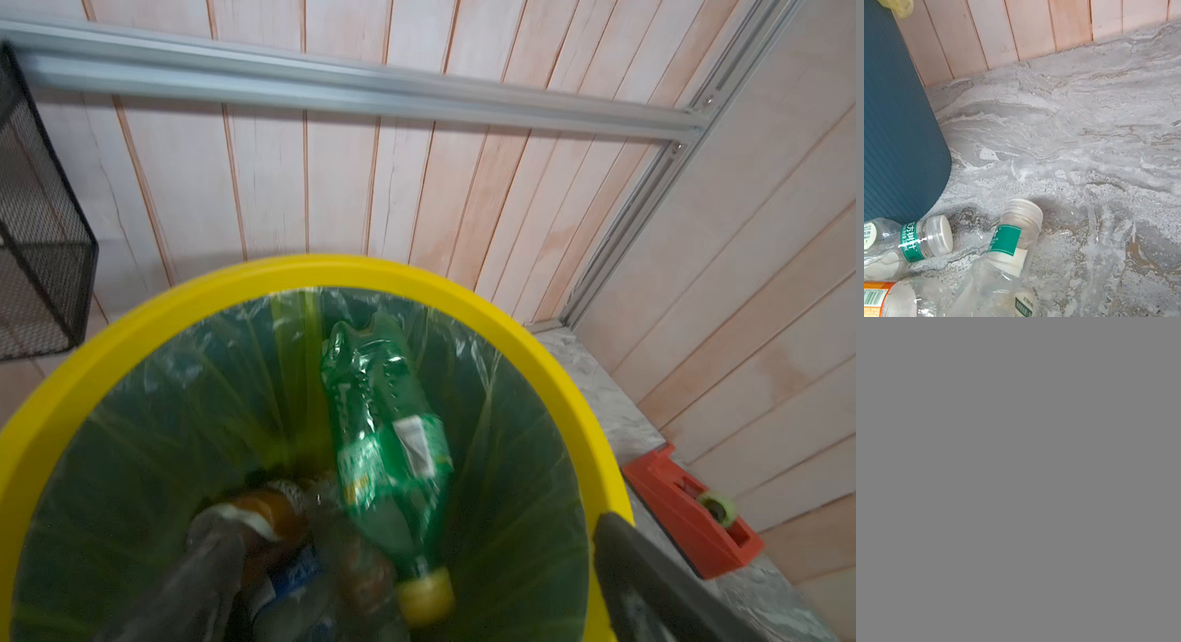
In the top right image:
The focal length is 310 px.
i need the depth for the point at 956,43
Use a full sentence.
The z-distance from the camera to the point at 956,43 is 598 mm.
i need the depth for the point at 934,280
Use a full sentence.
The z-distance from the camera to the point at 934,280 is 302 mm.
i need the depth for the point at 956,111
Use a full sentence.
The z-distance from the camera to the point at 956,111 is 526 mm.
